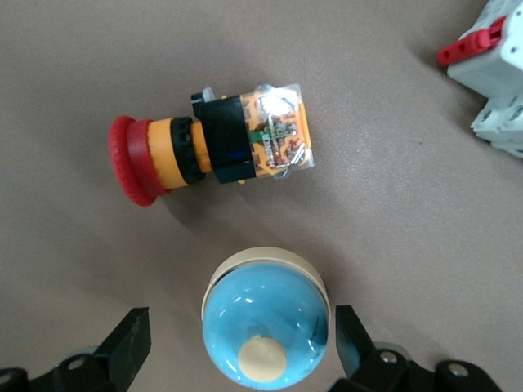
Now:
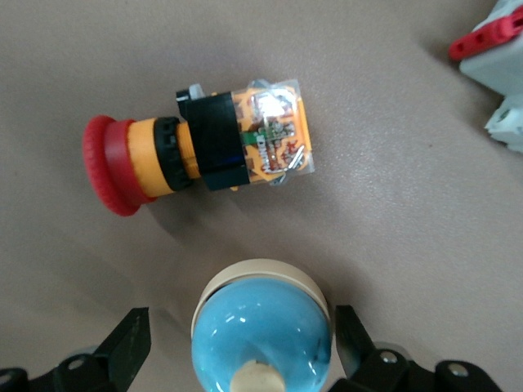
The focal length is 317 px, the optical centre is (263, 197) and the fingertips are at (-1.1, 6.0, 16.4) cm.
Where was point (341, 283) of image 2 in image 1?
[339, 269]
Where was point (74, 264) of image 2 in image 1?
[92, 251]
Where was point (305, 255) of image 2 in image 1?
[305, 243]
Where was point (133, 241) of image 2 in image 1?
[148, 230]
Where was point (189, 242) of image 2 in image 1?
[199, 231]
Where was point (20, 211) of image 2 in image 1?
[45, 202]
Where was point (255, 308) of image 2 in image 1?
[260, 290]
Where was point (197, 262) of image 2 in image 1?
[207, 249]
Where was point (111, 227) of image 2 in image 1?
[127, 217]
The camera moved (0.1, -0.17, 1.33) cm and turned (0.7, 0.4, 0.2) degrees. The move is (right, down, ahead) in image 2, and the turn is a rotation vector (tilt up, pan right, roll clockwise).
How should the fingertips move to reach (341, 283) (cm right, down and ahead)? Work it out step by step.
In image 1: (339, 269)
Lens distortion: small
Corrected for the turn = (339, 269) rotated by (-0.7, -0.4, -0.2) degrees = (337, 273)
Parallax in y = 273 - 283 = -10 px
Pixels from centre = 273 - 197 = 76 px
Depth = (focal length * move down - pixels from centre * move ahead) / parallax = (317 * (-0.17) - 76 * 1.33) / (-10) = (-53.89 - 101.08) / (-10) = -154.97 / (-10) = 15.5 cm
Right of the camera = (x - centre x) * depth / focal length = (341 - 263) * 15.5 / 317 = 3.8 cm
Down from the camera = (y - centre y) * depth / focal length = (283 - 197) * 15.5 / 317 = 4.2 cm
Offset = (right, down, depth) - fingertips = (3.8, 4.2, 15.5) - (-1.1, 6.0, 16.4) = (4.9, -1.8, -0.9) cm
Would closing now pinch that exact spot? maybe
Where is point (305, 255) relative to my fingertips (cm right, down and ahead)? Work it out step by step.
In image 1: (305, 243)
Lens distortion: small
Corrected for the turn = (305, 243) rotated by (-0.7, -0.4, -0.2) degrees = (303, 247)
Parallax in y = 247 - 255 = -8 px, too small to triangulate
Estimated depth: about 14.4 cm
Right of the camera = (x - centre x) * depth / focal length = (305 - 263) * 14.4 / 317 = 1.9 cm
Down from the camera = (y - centre y) * depth / focal length = (255 - 197) * 14.4 / 317 = 2.6 cm
Offset = (right, down, depth) - fingertips = (1.9, 2.6, 14.4) - (-1.1, 6.0, 16.4) = (3.0, -3.4, -2.0) cm
Would closing now pinch that exact spot? no
